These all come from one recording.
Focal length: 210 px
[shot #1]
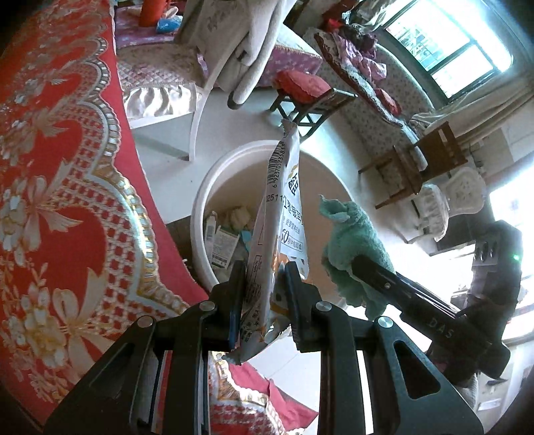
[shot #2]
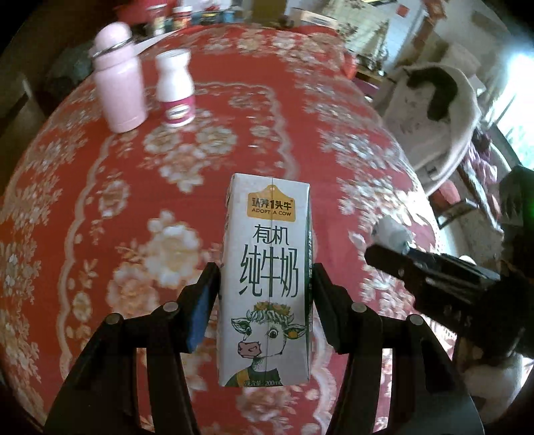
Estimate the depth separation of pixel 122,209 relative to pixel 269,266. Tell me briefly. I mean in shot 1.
Roughly 3.3 cm.

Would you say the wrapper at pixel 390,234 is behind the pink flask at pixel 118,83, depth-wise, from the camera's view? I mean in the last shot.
nope

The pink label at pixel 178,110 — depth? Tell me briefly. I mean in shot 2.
Estimated at 23.1 cm.

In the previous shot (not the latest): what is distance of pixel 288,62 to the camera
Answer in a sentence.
The camera is 119.6 cm from pixel 288,62.

